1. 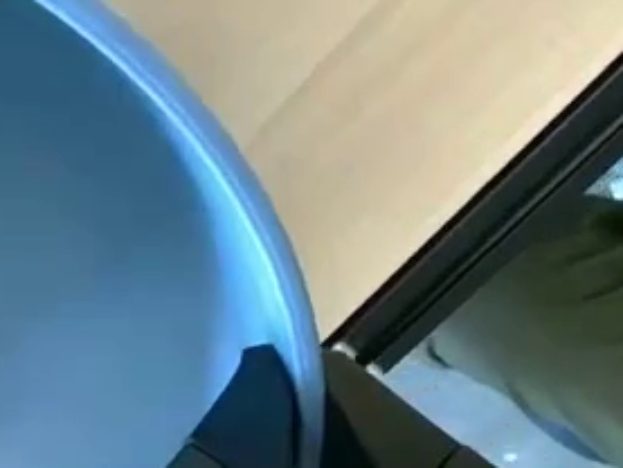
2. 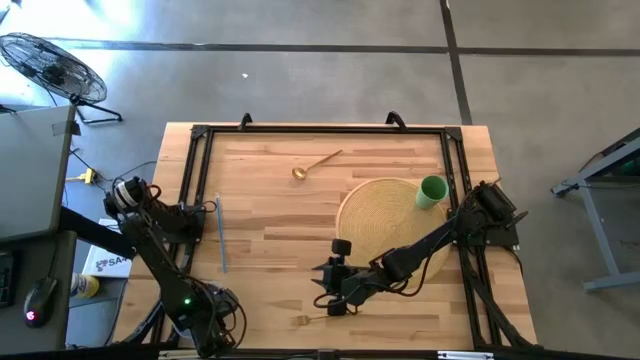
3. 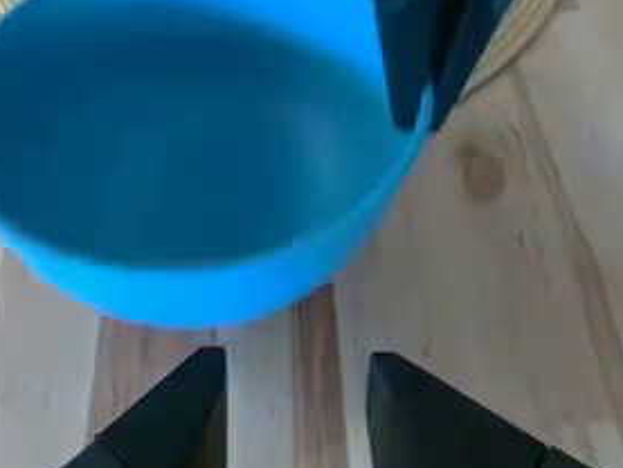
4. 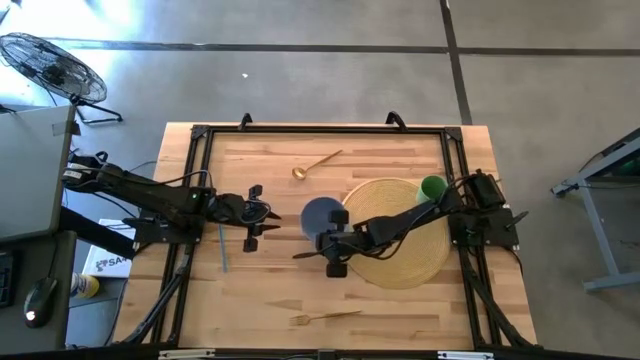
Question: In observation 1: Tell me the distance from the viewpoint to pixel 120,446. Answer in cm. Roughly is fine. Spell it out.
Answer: Thirteen centimetres.

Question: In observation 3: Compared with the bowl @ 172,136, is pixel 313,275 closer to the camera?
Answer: Yes.

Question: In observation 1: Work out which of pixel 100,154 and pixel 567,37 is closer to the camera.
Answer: Pixel 100,154.

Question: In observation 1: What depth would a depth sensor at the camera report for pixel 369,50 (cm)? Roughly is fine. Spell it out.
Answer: Seventeen centimetres.

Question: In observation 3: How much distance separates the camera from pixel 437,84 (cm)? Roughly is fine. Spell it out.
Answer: Twenty-three centimetres.

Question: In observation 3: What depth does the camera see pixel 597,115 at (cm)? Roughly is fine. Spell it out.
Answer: Thirty-six centimetres.

